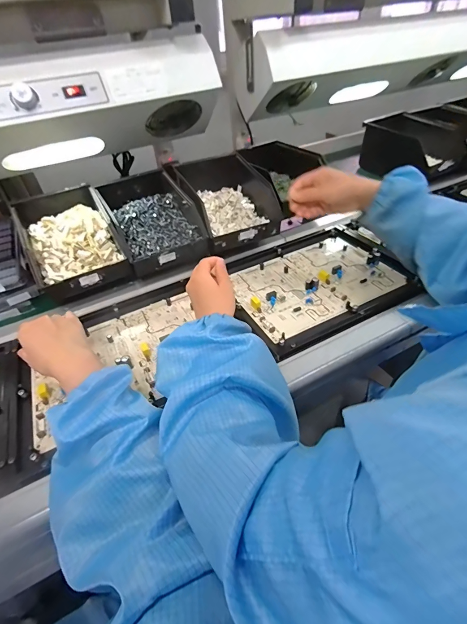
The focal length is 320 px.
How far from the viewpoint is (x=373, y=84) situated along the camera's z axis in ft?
2.633

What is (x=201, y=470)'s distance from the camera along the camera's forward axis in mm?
263

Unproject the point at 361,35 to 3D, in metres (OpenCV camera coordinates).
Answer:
(0.282, -0.605, 0.699)

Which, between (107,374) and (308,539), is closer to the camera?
(308,539)

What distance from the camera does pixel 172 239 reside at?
0.633 metres

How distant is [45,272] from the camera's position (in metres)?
0.555

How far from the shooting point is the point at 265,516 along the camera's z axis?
21.0 cm

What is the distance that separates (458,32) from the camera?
2.504 ft

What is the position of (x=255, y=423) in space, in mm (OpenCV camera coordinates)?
(22, 112, 321)

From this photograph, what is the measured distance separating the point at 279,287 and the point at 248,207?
23.3 centimetres

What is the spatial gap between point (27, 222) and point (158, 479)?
58.0 cm

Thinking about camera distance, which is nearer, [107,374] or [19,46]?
[107,374]

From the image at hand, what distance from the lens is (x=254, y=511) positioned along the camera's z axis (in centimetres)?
22.1

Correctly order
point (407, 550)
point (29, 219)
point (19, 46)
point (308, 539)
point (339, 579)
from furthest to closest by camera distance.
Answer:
point (29, 219) → point (19, 46) → point (308, 539) → point (339, 579) → point (407, 550)

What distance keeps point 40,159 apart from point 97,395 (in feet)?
1.622

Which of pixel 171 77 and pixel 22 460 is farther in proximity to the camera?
pixel 171 77

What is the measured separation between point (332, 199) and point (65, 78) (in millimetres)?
461

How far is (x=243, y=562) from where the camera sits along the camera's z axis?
21.8cm

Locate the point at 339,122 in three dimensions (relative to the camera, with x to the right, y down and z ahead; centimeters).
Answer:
(35.4, -62.9, 106.0)

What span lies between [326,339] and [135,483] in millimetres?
311

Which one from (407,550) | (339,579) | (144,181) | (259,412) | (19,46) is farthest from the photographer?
(144,181)

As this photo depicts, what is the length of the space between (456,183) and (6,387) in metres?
1.072

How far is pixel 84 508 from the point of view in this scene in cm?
29.4
